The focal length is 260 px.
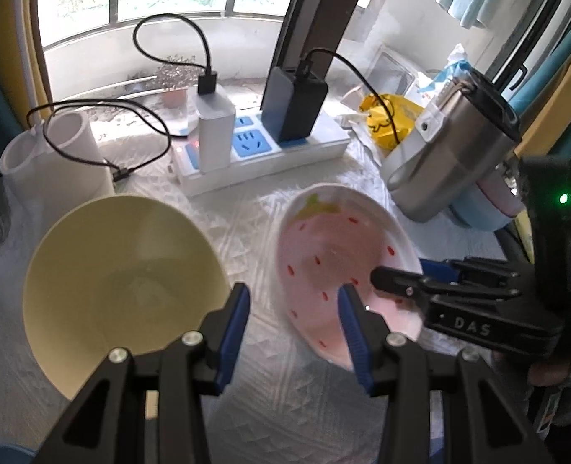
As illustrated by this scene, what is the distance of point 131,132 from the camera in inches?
8.64

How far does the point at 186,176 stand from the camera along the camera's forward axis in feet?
0.633

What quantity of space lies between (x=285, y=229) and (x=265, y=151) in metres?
0.090

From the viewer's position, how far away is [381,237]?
0.611 feet

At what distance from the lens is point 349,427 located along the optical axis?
0.146 metres

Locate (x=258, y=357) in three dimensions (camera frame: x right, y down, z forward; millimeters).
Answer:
(-19, 86, 162)

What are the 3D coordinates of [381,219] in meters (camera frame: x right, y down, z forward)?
(0.071, -0.009, 0.182)

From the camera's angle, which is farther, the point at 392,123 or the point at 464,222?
the point at 464,222

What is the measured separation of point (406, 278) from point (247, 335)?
11.6 centimetres

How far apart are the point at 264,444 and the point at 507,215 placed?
13.20 inches

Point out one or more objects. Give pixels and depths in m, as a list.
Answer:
- steel tumbler (453,158): 0.186 m
- power strip (268,154): 0.225 m

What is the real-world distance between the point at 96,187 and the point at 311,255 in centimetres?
19.0

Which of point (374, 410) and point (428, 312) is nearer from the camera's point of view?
point (428, 312)

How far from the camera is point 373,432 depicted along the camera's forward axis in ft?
0.478

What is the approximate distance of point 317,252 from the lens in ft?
0.644

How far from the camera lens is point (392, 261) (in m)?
0.183

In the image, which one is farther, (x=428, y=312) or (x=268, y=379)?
(x=268, y=379)

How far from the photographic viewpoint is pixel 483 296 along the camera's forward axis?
0.110 metres
